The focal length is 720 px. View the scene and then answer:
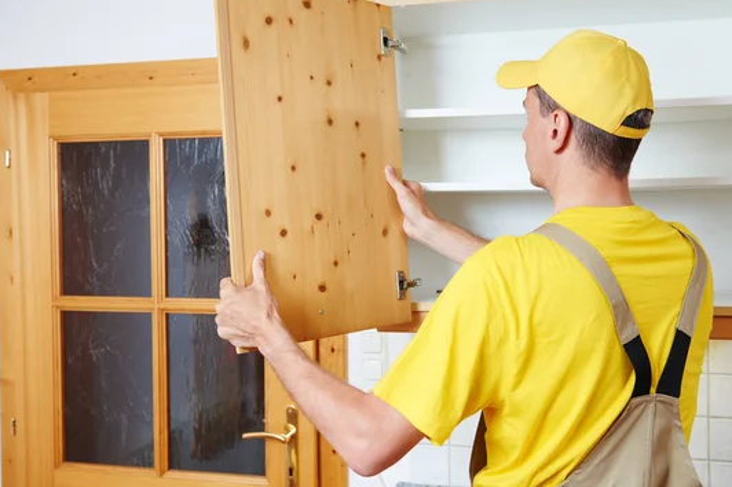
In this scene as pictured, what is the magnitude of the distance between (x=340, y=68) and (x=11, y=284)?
1.49m

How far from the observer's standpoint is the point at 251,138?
48.3 inches

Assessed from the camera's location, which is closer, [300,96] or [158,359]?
[300,96]

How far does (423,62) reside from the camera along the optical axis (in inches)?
75.7

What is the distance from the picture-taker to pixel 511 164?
6.18 feet

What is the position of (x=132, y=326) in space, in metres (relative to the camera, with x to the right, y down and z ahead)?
(-0.73, 0.26, 2.27)

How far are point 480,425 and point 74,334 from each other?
1631 millimetres

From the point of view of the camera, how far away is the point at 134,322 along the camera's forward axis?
2268mm

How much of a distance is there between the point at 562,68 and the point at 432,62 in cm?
87

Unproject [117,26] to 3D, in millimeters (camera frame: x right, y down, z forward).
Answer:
(-760, -663, 2209)

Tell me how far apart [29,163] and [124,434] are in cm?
91

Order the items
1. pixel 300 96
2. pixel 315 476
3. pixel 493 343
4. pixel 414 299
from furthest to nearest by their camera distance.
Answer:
1. pixel 315 476
2. pixel 414 299
3. pixel 300 96
4. pixel 493 343

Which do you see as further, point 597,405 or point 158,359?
point 158,359

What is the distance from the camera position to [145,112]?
220cm

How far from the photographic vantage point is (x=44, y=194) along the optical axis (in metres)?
2.32

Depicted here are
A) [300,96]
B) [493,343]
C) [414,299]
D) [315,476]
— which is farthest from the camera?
[315,476]

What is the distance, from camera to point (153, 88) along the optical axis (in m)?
2.19

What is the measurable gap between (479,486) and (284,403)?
110 cm

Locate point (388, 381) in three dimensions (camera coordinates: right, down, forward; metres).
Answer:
(0.03, 0.19, 1.01)

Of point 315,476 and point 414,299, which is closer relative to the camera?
point 414,299

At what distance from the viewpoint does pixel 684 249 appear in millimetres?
1100

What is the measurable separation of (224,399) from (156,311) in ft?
1.12

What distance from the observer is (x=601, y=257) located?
3.27ft
